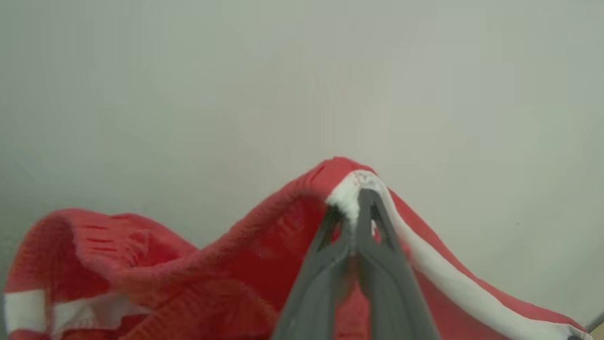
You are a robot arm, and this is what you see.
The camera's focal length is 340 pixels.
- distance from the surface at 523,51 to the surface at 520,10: 4.9 cm
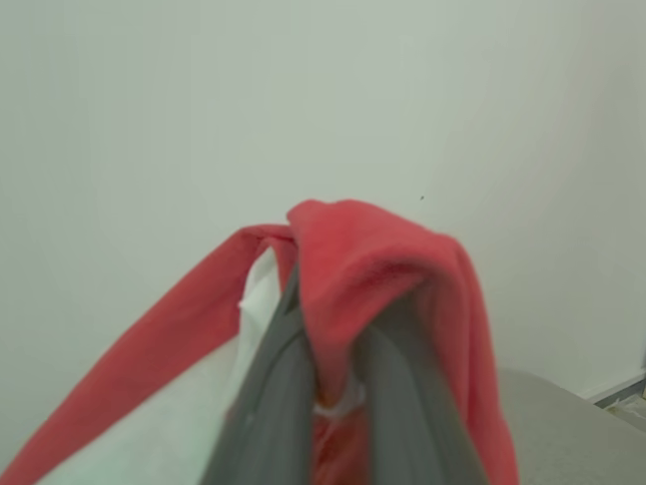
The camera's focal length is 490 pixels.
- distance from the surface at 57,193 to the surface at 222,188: 15.6 cm
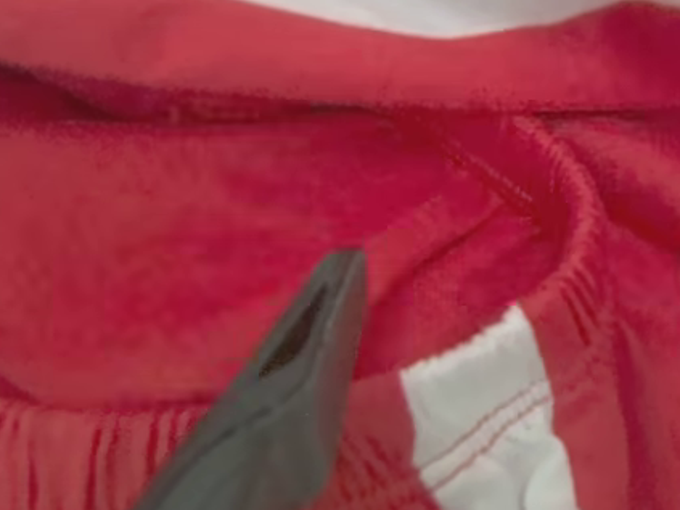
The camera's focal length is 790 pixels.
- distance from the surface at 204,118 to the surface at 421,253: 4.2 cm
